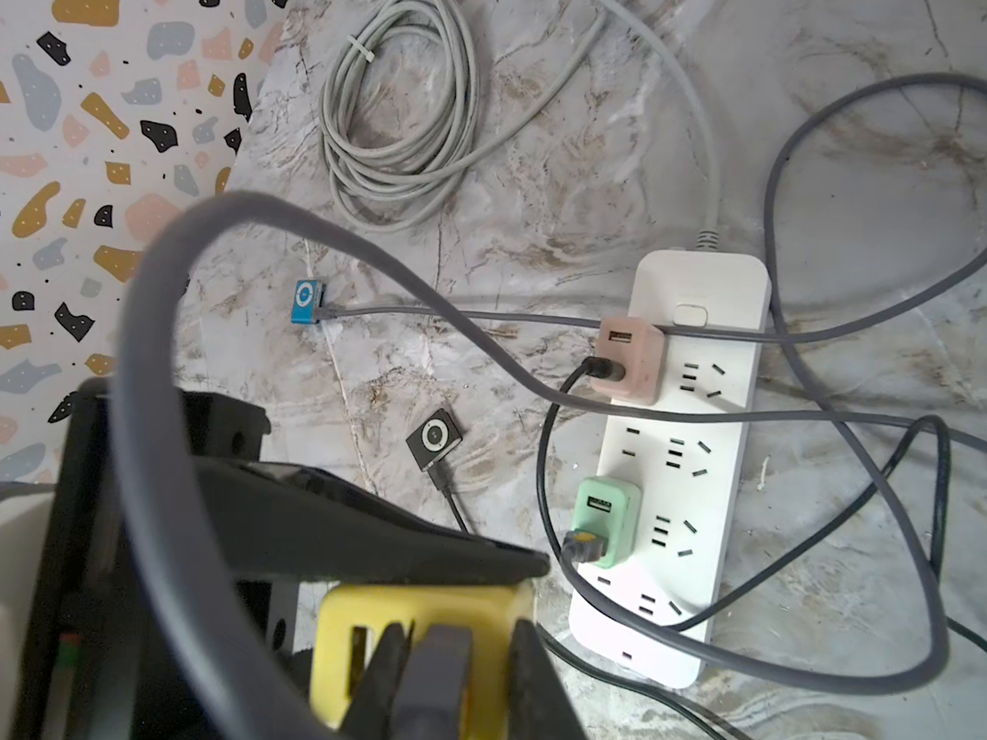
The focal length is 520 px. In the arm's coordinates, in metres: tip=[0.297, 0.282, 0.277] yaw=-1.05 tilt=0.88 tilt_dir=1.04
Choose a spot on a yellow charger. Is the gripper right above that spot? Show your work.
Yellow charger: pixel (411, 609)
Where the gripper would land: (676, 557)
Error right in the picture ≈ -0.009 m
Error up in the picture ≈ 0.006 m (as if seen from straight overhead; perspective puts the point's pixel below the landing spot)
Picture right, in the arm's axes = (cos(yaw), sin(yaw)) = (cos(-1.05), sin(-1.05)) = (0.498, -0.867)
Picture up, in the arm's axes = (-sin(yaw), cos(yaw)) = (0.867, 0.498)
Move = error right · picture right + error up · picture up = -0.009 · (0.498, -0.867) + 0.006 · (0.867, 0.498) = (0.001, 0.011) m
New position = tip + move = (0.297, 0.282) + (0.001, 0.011) = (0.298, 0.293) m
Distance to move = √(0.001² + 0.011²) = 0.011 m
Lined up (within 0.02 m)? 0.011 < 0.02, so yes
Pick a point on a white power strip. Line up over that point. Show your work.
White power strip: pixel (681, 471)
Where the gripper would land: (676, 557)
Error right in the picture ≈ 0.007 m
Error up in the picture ≈ 0.043 m
Picture right, in the arm's axes = (cos(yaw), sin(yaw)) = (cos(-1.05), sin(-1.05)) = (0.498, -0.867)
Picture up, in the arm's axes = (-sin(yaw), cos(yaw)) = (0.867, 0.498)
Move = error right · picture right + error up · picture up = 0.007 · (0.498, -0.867) + 0.043 · (0.867, 0.498) = (0.041, 0.015) m
New position = tip + move = (0.297, 0.282) + (0.041, 0.015) = (0.338, 0.297) m
Distance to move = √(0.041² + 0.015²) = 0.044 m
Lined up to begin with (within 0.02 m)? 0.044 ≥ 0.02, so no
